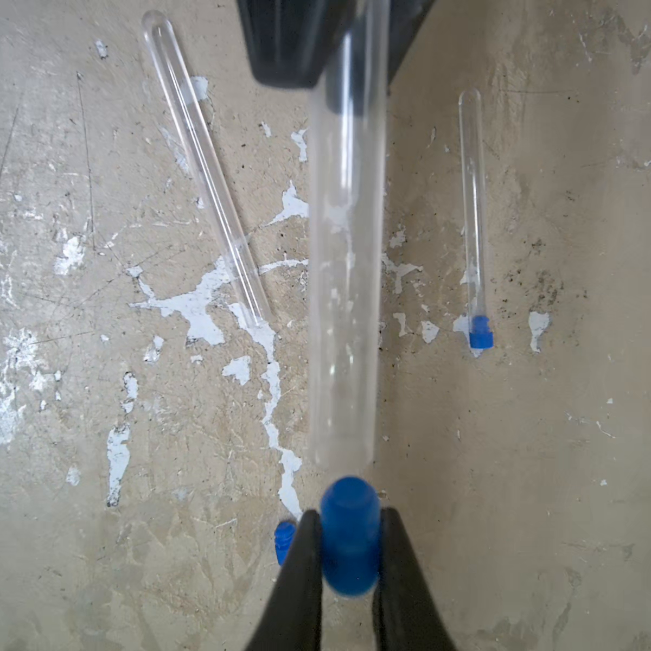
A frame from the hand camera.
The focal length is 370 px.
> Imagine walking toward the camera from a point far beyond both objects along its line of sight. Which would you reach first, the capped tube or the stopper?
the capped tube
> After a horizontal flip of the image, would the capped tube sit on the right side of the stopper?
no
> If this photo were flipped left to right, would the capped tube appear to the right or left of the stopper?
left
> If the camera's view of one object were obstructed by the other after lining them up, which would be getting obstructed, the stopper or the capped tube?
the capped tube
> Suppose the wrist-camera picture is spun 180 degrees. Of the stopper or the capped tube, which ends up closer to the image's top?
the stopper
